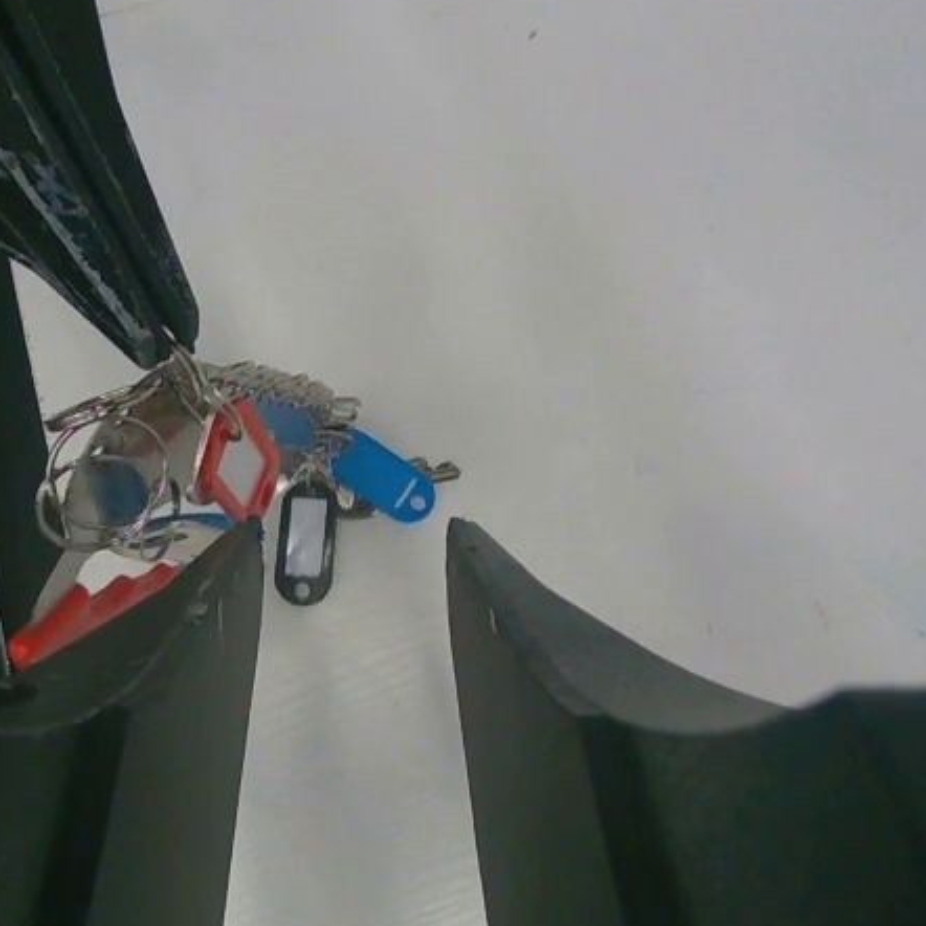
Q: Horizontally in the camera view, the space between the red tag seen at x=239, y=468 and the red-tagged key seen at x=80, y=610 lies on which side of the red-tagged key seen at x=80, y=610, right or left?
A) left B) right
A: B)
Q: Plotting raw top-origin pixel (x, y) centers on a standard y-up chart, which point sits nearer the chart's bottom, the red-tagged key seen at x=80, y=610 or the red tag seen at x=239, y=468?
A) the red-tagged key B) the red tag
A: B)
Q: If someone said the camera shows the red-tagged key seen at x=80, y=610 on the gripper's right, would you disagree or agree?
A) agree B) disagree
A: B)
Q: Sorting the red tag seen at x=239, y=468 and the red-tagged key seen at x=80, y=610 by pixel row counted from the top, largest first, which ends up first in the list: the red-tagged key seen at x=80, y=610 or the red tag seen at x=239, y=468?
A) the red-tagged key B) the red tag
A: A)
